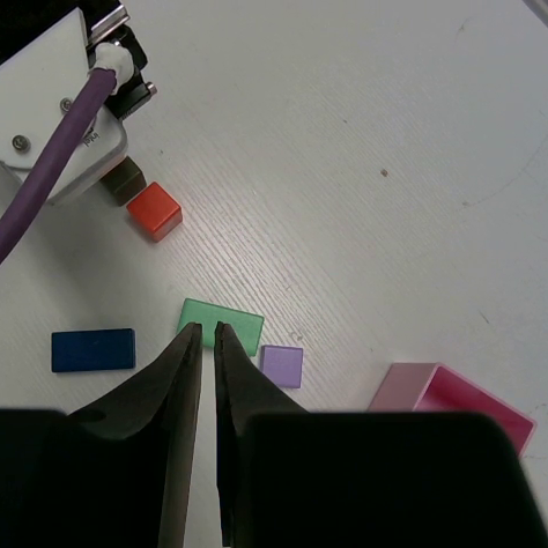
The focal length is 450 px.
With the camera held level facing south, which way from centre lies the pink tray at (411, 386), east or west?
west
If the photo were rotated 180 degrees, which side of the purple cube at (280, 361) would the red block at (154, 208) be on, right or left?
right
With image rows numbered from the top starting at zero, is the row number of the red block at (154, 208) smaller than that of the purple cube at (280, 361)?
yes
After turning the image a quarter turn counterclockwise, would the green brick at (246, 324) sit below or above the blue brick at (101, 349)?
above
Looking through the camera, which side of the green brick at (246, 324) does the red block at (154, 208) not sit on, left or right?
right
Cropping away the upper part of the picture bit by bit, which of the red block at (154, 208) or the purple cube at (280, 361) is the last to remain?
the purple cube
